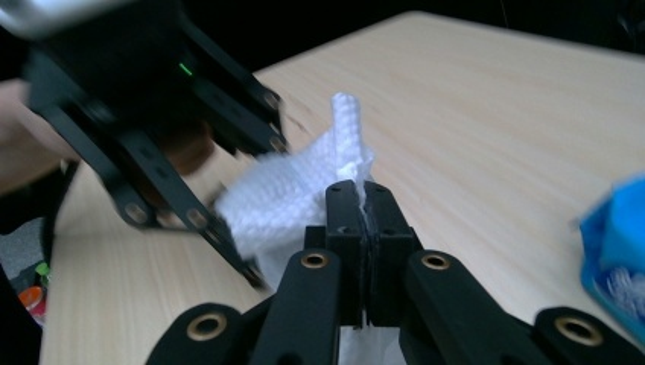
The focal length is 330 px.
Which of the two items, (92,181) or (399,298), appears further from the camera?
(92,181)

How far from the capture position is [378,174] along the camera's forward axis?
0.965 ft

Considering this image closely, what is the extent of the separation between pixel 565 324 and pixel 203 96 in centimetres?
14.4

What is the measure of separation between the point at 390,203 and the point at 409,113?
11.33 inches

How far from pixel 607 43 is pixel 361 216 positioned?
1.772 m

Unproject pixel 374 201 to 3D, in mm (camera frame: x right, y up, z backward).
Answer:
(15, -5, -92)

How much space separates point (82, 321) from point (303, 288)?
252 millimetres

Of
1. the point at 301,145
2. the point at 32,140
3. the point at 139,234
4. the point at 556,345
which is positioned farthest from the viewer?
the point at 301,145

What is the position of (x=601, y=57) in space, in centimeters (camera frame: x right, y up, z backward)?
(32.0, 14.4, -37.6)

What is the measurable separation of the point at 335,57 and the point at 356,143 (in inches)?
17.07

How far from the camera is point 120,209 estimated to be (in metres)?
0.128

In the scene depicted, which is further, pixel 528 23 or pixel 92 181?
pixel 528 23

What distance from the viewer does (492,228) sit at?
0.230 metres

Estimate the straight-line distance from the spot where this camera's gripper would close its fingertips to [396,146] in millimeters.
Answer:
218

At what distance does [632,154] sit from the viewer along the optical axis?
0.846 ft

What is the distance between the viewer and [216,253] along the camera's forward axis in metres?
0.258

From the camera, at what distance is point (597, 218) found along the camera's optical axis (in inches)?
6.86

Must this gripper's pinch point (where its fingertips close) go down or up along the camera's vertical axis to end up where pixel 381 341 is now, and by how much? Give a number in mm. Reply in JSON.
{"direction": "down", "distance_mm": 34}

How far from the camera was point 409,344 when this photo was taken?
6.9 centimetres

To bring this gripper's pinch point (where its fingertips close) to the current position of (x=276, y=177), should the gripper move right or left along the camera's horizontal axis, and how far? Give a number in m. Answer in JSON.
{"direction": "left", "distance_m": 0.025}

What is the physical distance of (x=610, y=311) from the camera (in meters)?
0.172

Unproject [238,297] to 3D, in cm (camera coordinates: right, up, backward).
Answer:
(-5.7, -7.9, -22.6)

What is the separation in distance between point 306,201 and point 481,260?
15.6 centimetres

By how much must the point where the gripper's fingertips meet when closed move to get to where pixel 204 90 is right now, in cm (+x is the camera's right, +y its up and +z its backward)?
(-6.1, 4.7, -3.4)

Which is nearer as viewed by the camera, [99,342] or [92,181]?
[99,342]

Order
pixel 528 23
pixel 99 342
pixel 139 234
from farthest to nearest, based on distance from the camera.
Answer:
1. pixel 528 23
2. pixel 139 234
3. pixel 99 342

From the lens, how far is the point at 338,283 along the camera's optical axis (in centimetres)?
6.2
